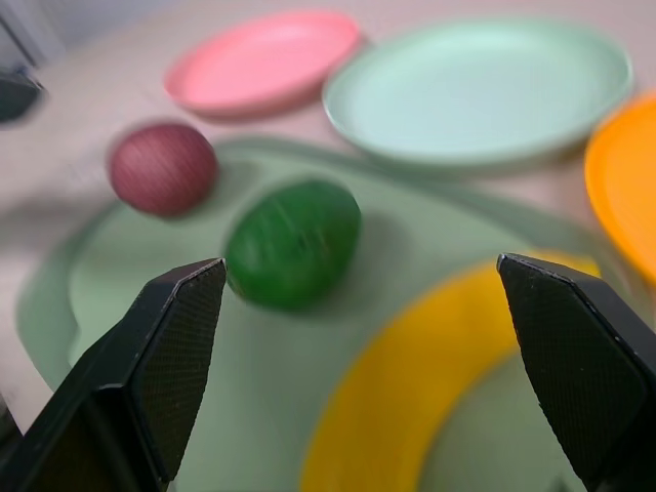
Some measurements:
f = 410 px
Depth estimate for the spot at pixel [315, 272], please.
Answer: 165 mm from the camera.
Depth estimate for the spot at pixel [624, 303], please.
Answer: 69 mm from the camera.
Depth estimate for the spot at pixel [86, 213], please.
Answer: 301 mm from the camera.
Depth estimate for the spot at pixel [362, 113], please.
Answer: 300 mm from the camera.
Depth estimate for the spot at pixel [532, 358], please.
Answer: 85 mm from the camera.
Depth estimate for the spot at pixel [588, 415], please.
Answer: 68 mm from the camera.
